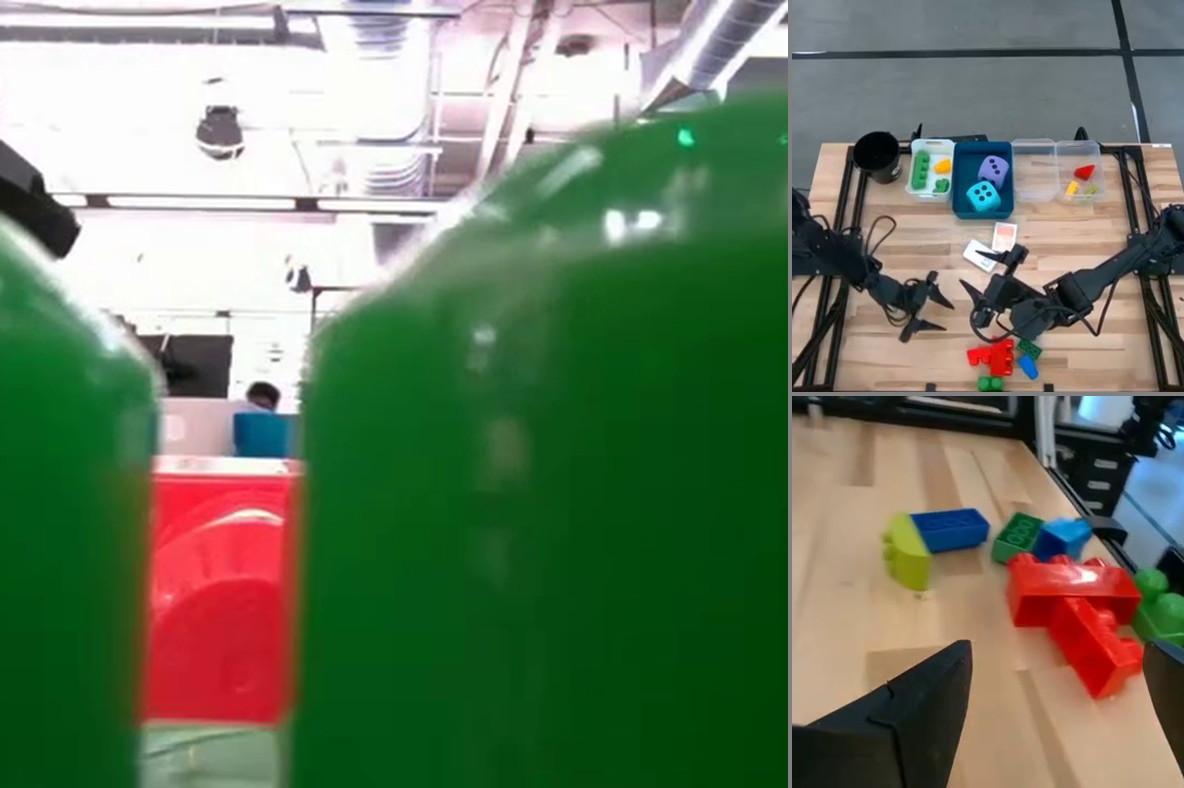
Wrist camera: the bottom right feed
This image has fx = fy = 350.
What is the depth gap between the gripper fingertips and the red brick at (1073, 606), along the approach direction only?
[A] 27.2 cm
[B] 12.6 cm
[B] 12.6 cm
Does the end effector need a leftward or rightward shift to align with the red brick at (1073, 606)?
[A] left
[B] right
[B] right
